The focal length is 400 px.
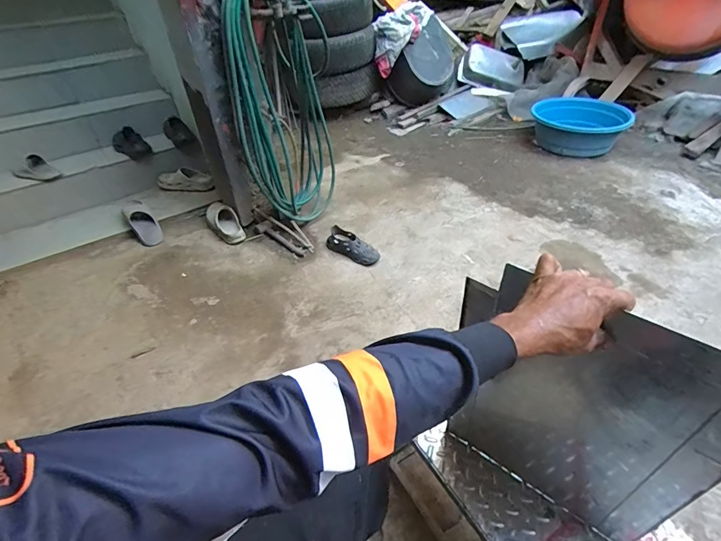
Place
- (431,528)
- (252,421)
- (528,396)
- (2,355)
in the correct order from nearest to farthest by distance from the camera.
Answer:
1. (252,421)
2. (431,528)
3. (528,396)
4. (2,355)

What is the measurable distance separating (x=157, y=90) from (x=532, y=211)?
213.3 centimetres

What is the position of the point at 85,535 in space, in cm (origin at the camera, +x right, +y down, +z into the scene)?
(-14.1, 13.5, 20.5)

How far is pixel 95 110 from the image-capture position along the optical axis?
6.568ft

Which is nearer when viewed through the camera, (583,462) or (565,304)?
(565,304)

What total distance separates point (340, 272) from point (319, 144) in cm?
98.7

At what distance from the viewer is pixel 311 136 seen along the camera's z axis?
2.351 m

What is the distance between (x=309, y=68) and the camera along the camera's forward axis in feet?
6.229

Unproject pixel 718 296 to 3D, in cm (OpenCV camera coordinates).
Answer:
(145.1, 10.4, 156.0)

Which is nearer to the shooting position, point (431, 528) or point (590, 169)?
point (431, 528)

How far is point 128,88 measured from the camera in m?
2.130

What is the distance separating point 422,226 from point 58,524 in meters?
1.962

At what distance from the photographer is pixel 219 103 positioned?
60.72 inches

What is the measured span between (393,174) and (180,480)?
8.348 feet

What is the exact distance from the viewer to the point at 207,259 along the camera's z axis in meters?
1.806

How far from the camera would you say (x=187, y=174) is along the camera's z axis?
2065 mm

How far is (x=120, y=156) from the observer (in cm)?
202.3

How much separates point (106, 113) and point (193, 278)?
3.308ft

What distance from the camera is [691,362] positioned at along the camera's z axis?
3.211ft

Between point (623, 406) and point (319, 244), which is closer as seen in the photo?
point (623, 406)

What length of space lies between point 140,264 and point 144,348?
45.4 cm

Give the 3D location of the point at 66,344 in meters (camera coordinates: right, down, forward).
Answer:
(-1.038, 0.261, 1.430)

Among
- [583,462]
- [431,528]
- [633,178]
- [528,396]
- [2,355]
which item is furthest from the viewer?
[633,178]
